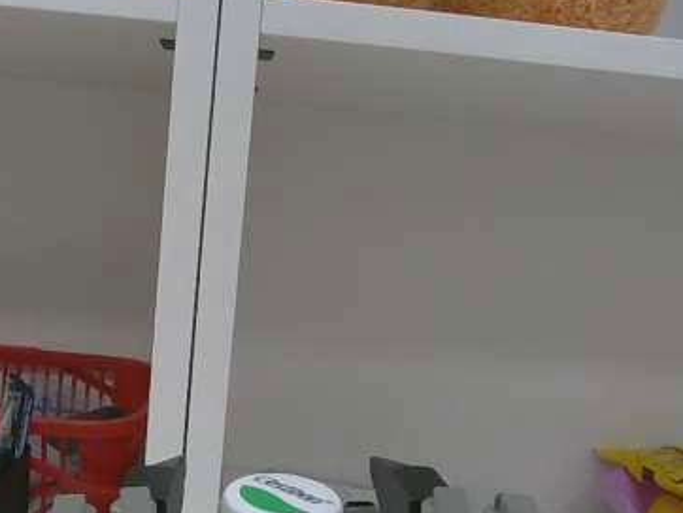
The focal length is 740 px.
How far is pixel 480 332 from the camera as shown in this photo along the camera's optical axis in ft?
2.07

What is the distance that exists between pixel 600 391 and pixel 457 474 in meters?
0.14

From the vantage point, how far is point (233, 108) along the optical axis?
34.5 centimetres

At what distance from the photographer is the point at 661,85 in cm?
40.0

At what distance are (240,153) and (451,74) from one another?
134 mm

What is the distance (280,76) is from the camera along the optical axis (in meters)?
0.46

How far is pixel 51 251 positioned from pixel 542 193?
0.40 meters

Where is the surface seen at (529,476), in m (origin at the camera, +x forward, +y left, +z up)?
(0.650, -0.161, -0.191)

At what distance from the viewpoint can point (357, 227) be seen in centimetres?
60.3

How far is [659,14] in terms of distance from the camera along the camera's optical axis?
421 mm

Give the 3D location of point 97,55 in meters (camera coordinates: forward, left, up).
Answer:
(0.431, 0.145, 0.119)

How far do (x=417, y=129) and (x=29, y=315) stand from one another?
13.50 inches

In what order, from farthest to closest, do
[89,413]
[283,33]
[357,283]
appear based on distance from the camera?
[357,283] → [89,413] → [283,33]

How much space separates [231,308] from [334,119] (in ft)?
0.90

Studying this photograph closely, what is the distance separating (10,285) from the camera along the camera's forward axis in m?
0.56

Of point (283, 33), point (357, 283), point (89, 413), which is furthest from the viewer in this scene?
point (357, 283)

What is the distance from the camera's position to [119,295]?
57.4cm

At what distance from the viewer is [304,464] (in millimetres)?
615

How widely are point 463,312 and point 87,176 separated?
0.32 metres

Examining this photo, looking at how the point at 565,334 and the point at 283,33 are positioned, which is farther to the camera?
the point at 565,334

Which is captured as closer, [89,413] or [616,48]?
[616,48]

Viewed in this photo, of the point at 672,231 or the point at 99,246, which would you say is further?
the point at 672,231

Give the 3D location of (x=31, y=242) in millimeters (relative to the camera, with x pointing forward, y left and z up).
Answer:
(557, 244, 12)
